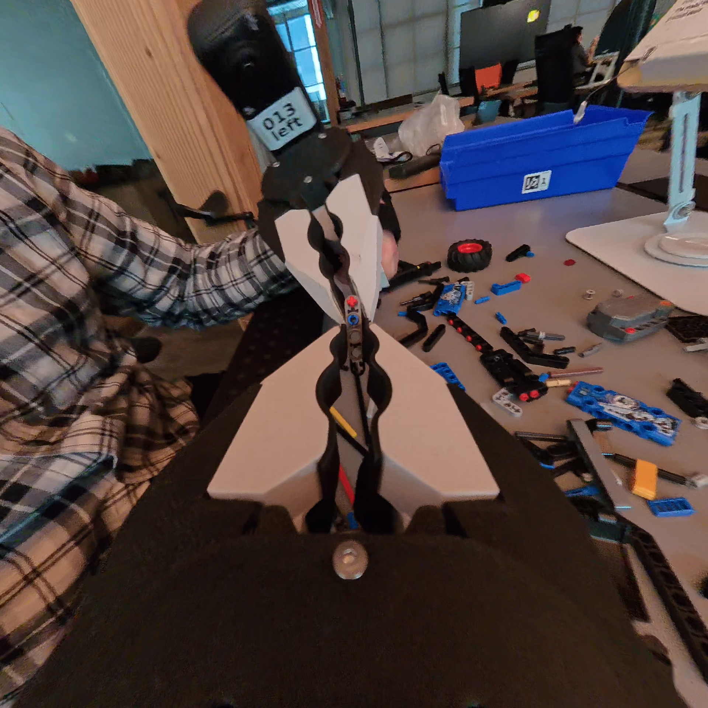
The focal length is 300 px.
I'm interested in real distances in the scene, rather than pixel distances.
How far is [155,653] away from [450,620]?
1.60 inches

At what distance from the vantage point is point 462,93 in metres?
3.690

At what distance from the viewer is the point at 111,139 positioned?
2463 millimetres

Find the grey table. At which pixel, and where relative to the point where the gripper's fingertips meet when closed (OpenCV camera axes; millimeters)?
[542,222], offset (297, -192, 316)

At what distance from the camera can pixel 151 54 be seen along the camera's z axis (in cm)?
54.5

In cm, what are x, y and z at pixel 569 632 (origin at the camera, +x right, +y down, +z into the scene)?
(3.0, 3.9, 4.2)

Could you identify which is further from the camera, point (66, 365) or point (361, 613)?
point (66, 365)

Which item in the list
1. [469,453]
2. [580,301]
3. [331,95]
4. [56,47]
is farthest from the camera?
[331,95]

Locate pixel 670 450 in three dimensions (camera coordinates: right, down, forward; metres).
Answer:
(0.197, 0.060, 0.185)

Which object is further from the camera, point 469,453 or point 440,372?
point 440,372

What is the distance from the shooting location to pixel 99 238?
314 millimetres

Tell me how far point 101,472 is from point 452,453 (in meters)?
0.275

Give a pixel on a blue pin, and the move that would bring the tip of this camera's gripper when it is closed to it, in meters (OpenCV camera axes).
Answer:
(353, 319), offset (-0.001, -0.001, -0.012)

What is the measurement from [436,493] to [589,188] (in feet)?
2.257

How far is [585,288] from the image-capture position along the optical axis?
322 millimetres

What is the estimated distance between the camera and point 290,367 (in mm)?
101

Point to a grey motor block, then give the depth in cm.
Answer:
(628, 318), 24.6 cm

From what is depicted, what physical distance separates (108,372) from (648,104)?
3.026m

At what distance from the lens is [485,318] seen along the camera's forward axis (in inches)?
12.52

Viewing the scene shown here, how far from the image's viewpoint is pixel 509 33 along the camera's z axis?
14.518 ft
